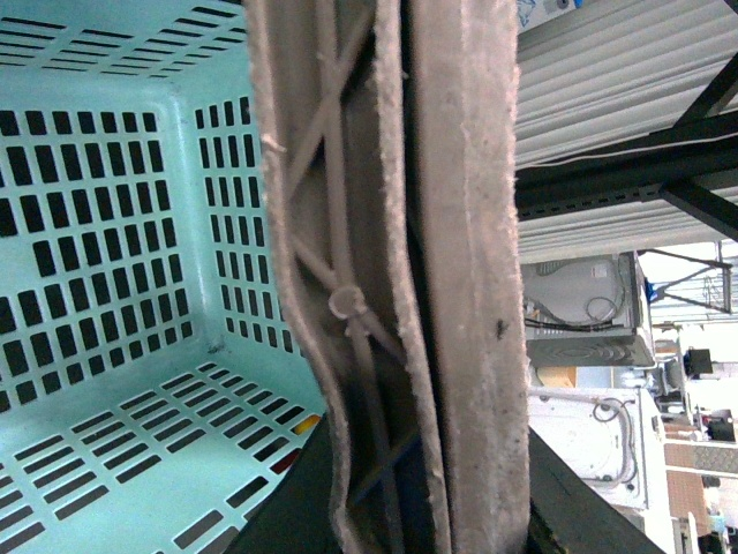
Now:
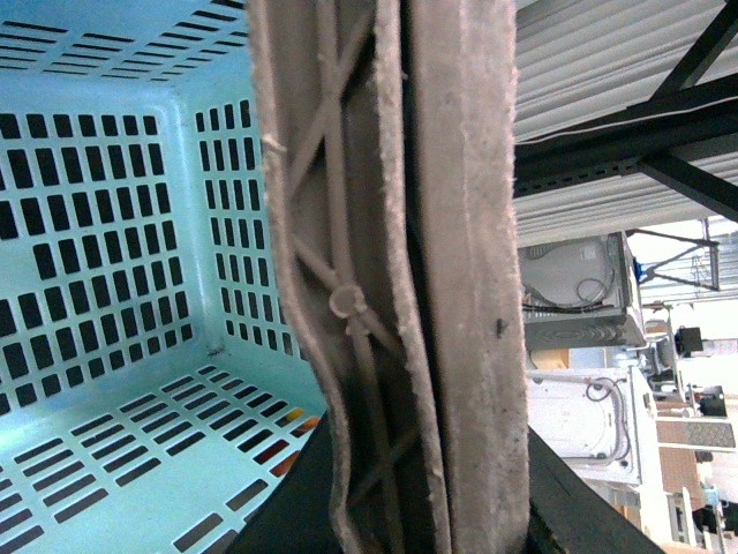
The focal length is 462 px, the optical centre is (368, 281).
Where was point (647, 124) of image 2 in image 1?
[670, 151]
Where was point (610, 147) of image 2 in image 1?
[631, 172]
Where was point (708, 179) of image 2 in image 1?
[732, 210]
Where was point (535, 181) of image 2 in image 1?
[553, 204]
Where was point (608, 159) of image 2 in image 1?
[628, 185]
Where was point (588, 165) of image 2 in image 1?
[608, 190]
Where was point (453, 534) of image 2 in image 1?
on the gripper
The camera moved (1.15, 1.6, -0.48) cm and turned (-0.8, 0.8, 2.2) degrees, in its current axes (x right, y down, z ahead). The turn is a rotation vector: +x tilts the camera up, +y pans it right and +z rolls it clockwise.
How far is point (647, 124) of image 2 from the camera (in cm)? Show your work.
Match in image 1: (670, 151)
Lens distortion: small
Corrected for the turn = (670, 151) rotated by (0.8, -0.8, -2.2) degrees = (657, 134)
Parallax in x = 657 - 647 = 10 px
Pixels from centre = 657 - 368 = 289 px
Depth = (focal length · move right - pixels from centre · move ahead) / parallax = (462 · 1.15 - 289 · (-0.48)) / 10 = (531.3 - (-138.72)) / 10 = 670.02 / 10 = 67.0 cm
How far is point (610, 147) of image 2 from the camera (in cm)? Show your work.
Match in image 1: (631, 172)
Lens distortion: small
Corrected for the turn = (631, 172) rotated by (0.8, -0.8, -2.2) degrees = (619, 156)
Parallax in x = 619 - 610 = 9 px, too small to triangulate
Depth by eye ≈ 69.1 cm
